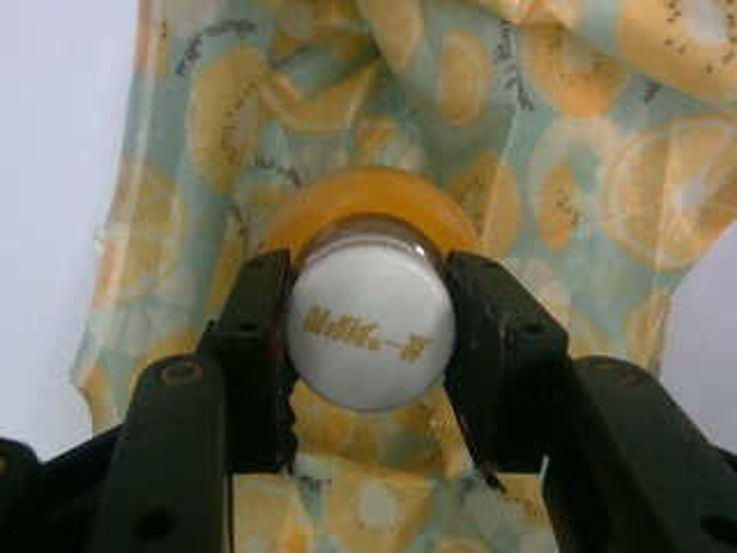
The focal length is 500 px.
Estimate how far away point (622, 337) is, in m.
0.180
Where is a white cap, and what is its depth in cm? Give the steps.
Position in the image: (371, 314)
Opposite edges: (370, 236), (370, 408)
Span in pixels = 408 − 236 = 172 px
Actual span ≈ 3.2 cm
Depth = focal length × actual span / span in pixels = 500 × 3.2 / 172 = 9.3 cm
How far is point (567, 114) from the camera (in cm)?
16.6
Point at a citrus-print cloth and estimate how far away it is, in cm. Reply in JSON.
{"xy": [597, 118], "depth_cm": 17.2}
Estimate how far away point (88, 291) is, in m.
0.288
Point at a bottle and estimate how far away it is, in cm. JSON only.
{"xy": [371, 226], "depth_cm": 10.3}
